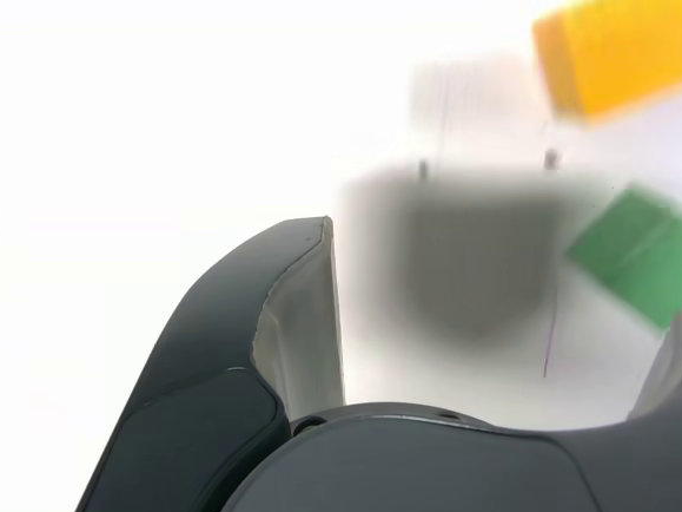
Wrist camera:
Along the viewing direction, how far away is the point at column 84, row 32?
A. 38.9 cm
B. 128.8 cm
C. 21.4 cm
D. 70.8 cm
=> C
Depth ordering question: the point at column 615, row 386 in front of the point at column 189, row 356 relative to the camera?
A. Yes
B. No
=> B
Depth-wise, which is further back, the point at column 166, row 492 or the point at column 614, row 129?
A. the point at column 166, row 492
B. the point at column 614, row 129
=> B
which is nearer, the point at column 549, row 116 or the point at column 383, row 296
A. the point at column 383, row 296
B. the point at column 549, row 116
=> B
